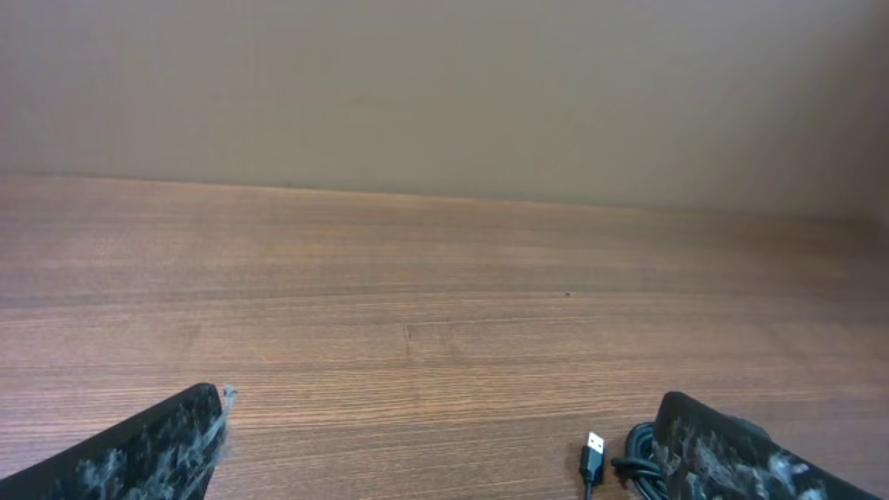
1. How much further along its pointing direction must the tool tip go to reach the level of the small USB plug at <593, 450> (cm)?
13.3
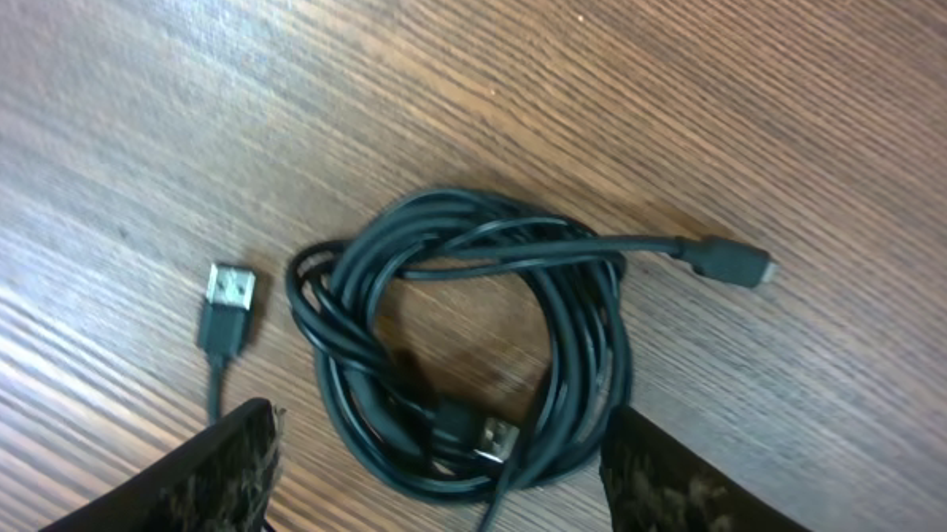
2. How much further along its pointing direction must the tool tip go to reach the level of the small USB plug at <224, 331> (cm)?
6.3
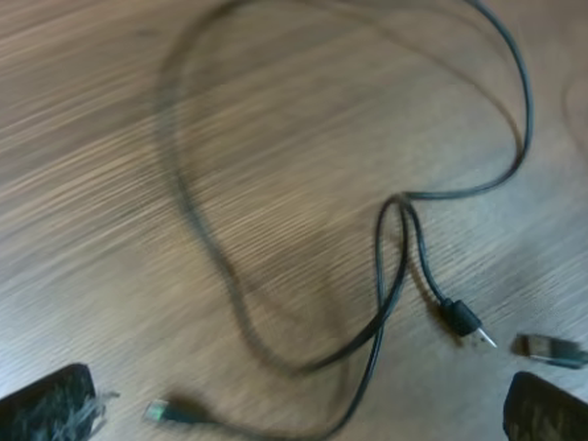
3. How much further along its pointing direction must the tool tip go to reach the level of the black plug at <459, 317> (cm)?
11.1
